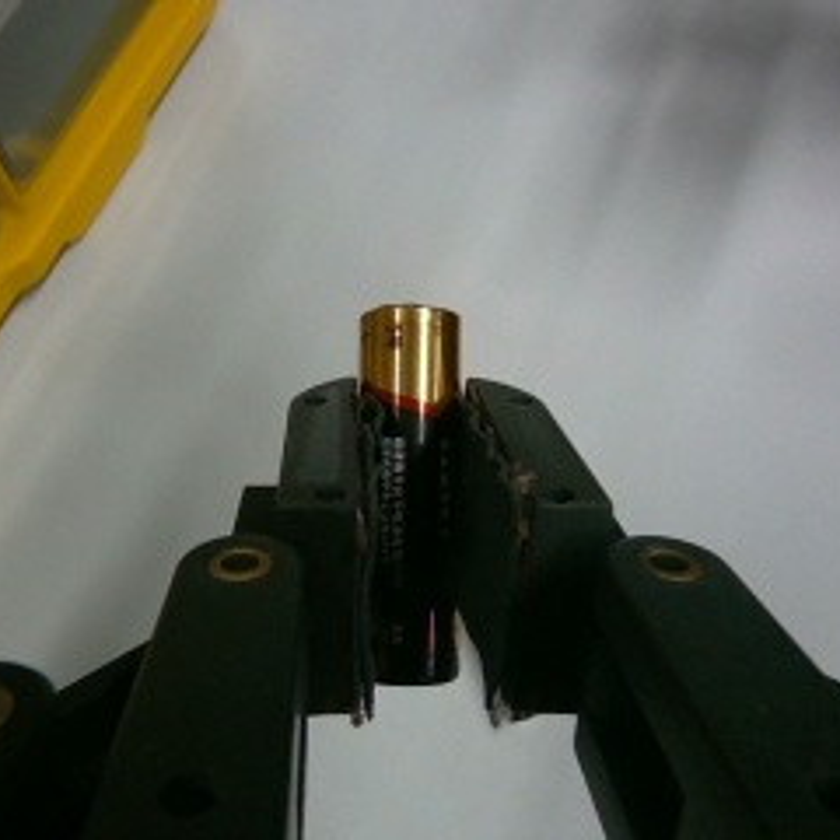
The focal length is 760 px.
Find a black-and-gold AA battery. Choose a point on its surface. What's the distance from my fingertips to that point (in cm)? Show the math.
Where the fingertips would meet: pixel (403, 471), depth ≈ 11.4 cm
Black-and-gold AA battery: pixel (407, 334), depth ≈ 9.1 cm
Forward = object depth - fingertip depth = 9.1 - 11.4 = -2.3 cm
Right of the fingertips ≈ -0.1 cm
Down from the fingertips ≈ -1.8 cm
Distance = √(forward² + right² + down²) = √((-2.3)² + (-0.1)² + (-1.8)²) = 2.9 cm
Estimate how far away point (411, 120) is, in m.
0.310
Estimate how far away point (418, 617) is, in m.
0.090
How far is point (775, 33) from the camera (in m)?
0.336
